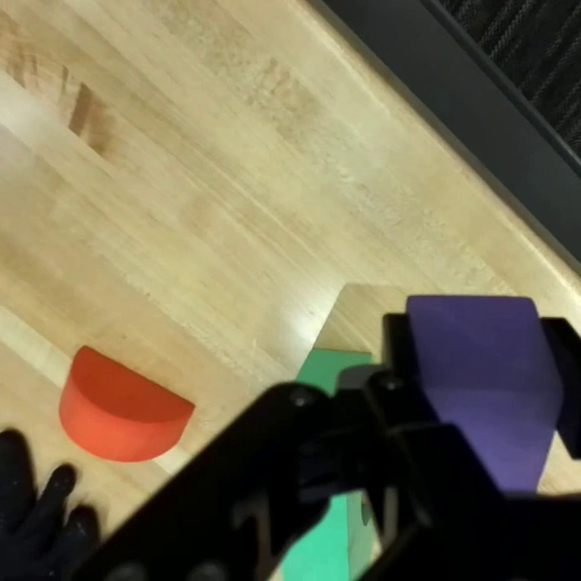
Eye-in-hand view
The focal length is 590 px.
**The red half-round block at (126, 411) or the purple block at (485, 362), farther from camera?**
The red half-round block

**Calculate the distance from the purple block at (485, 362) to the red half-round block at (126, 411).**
27.1 cm

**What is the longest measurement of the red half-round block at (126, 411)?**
7.5 cm

